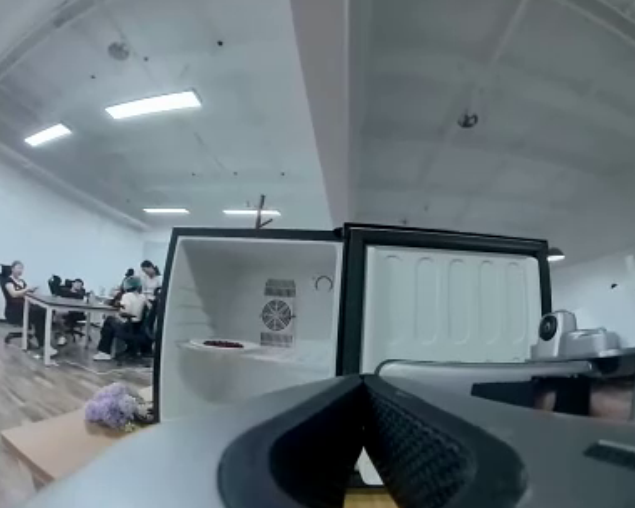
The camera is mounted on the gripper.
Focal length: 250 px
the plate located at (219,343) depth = 0.52 m
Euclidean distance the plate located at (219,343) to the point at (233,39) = 3.07 m
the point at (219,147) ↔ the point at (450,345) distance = 4.59 m
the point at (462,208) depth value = 4.38 m
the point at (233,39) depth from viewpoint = 2.20 m
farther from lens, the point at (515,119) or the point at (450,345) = the point at (515,119)
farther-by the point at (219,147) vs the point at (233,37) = 1.88 m
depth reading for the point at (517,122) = 2.48 m
